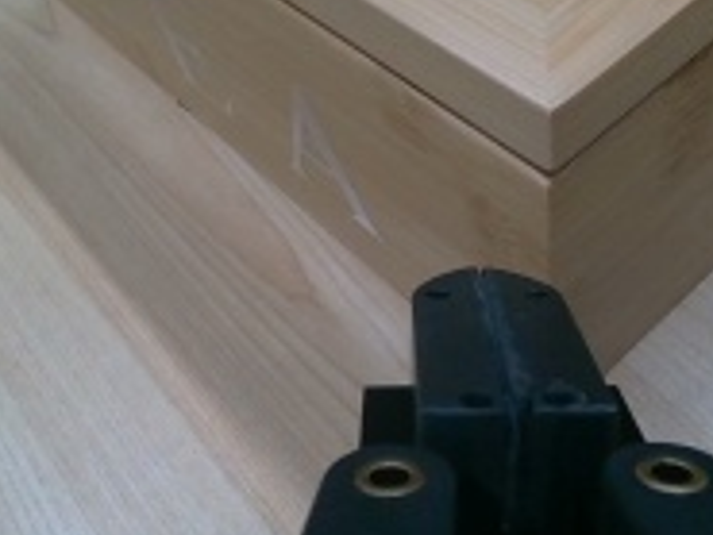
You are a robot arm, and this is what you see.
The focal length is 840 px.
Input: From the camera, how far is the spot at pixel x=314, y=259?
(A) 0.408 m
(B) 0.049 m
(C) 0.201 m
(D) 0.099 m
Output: C
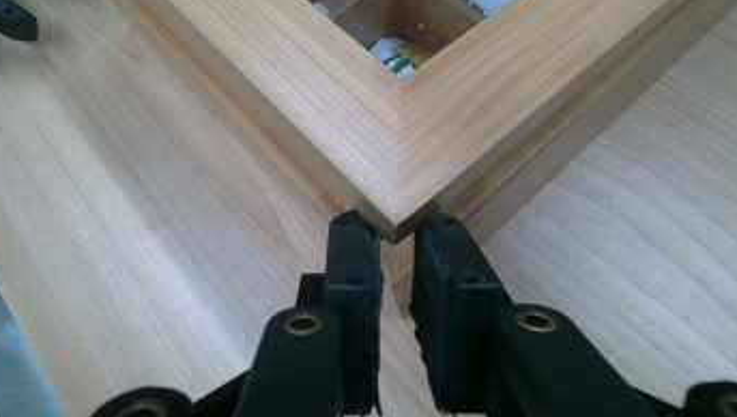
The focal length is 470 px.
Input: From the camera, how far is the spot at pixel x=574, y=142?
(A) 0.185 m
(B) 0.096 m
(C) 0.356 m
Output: A
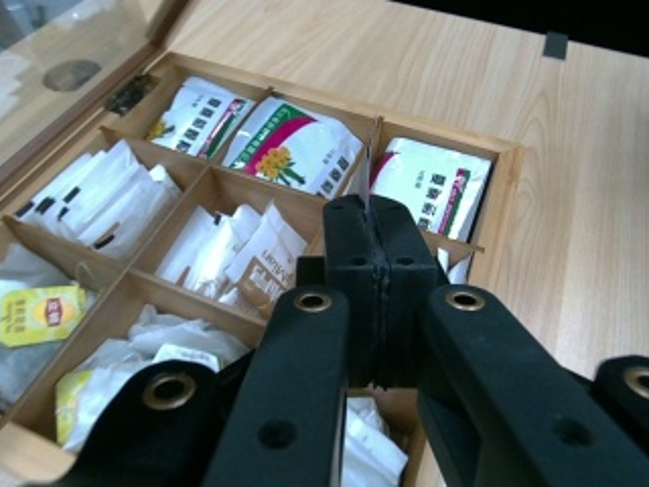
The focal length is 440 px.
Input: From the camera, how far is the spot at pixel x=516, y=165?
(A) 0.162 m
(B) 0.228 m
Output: B
